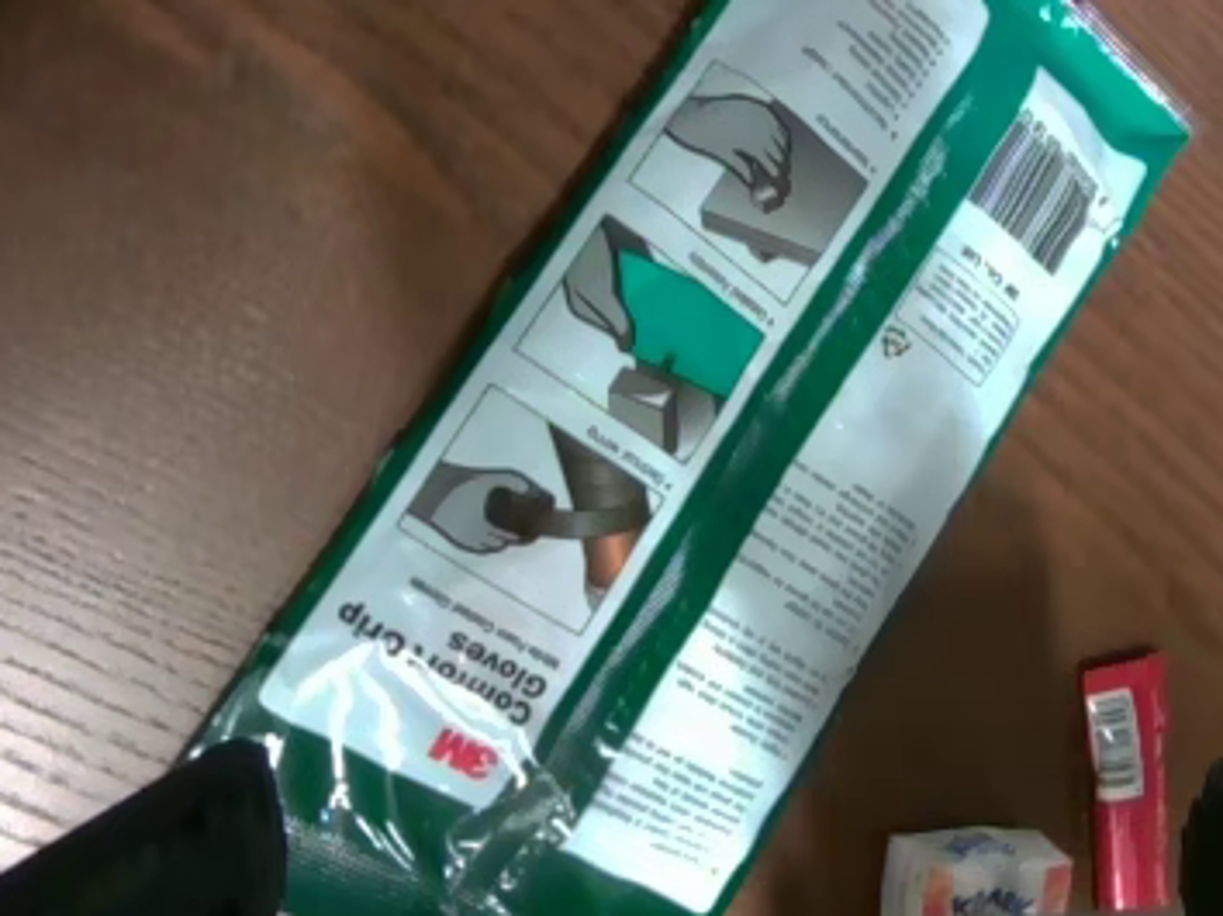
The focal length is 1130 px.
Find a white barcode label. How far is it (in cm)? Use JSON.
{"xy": [1114, 713], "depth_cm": 34.0}
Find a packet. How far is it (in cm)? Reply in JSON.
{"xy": [551, 668], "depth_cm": 26.6}
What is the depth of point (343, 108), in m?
0.252
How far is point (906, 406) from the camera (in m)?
0.299
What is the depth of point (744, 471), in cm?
28.2
